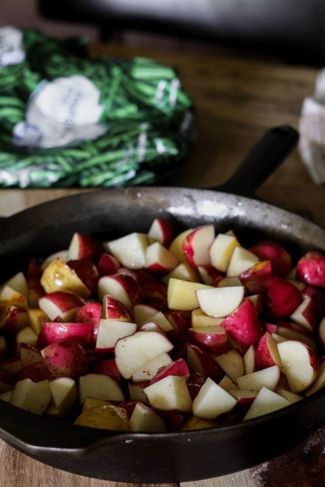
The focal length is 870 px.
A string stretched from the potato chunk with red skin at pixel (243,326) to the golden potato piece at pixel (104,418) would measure 0.143m.
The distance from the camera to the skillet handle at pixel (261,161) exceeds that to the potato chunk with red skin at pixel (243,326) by 0.133m.
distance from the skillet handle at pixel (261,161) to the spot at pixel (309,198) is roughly 0.149m
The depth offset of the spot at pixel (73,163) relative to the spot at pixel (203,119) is -0.189m.
